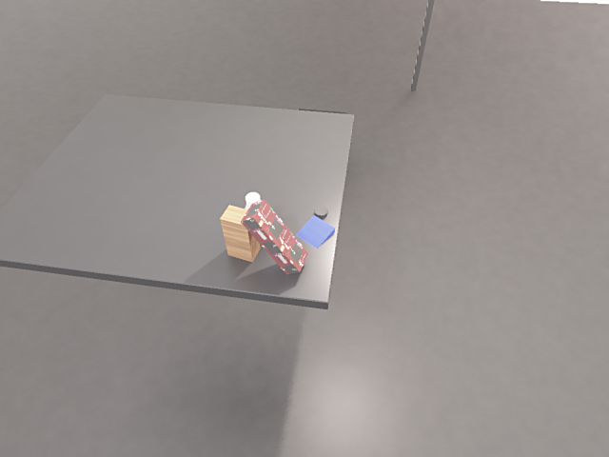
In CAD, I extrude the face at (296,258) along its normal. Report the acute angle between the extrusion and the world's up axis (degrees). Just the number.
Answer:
55
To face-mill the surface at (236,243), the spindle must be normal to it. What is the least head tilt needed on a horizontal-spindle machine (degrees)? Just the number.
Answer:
0
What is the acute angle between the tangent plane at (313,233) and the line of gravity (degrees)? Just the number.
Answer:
78
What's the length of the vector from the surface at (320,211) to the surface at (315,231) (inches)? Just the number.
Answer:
2.5
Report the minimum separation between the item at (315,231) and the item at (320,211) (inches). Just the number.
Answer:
0.4
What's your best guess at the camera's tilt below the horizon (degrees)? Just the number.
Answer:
48
